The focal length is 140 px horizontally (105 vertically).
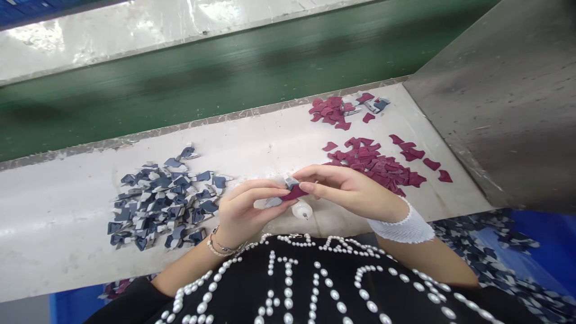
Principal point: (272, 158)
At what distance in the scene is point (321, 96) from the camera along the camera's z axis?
36.8 centimetres

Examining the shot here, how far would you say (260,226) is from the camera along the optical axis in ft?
0.595

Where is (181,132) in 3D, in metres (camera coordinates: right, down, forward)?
(-0.245, -0.093, 0.381)

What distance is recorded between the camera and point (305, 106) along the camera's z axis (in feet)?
1.197

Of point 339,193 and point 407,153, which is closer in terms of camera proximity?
point 339,193

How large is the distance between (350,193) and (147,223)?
397 millimetres

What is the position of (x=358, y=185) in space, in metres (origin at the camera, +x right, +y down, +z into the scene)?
(0.099, 0.041, 0.163)

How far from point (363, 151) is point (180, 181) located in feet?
1.386

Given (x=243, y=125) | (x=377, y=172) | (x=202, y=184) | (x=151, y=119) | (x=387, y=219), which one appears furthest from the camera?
(x=151, y=119)

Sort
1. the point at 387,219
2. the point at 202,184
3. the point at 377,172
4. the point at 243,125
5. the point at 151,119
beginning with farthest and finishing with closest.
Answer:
the point at 151,119 > the point at 243,125 > the point at 202,184 > the point at 377,172 > the point at 387,219

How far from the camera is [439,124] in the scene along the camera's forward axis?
31.4 cm

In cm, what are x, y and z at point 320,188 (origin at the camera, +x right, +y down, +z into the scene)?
(5.7, 4.7, 16.8)

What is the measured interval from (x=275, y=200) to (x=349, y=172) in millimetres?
103

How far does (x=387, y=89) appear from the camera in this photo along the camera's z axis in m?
0.356

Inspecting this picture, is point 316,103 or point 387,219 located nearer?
point 387,219

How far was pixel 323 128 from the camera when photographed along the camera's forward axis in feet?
1.131

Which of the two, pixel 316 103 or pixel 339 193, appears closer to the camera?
pixel 339 193

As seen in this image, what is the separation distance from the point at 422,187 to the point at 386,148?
12.7 centimetres

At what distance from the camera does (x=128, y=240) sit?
0.989 feet

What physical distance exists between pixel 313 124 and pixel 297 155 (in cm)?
11.1

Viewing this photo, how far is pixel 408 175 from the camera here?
0.299 m

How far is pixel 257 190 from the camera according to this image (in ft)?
0.542

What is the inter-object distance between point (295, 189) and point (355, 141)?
0.242 m
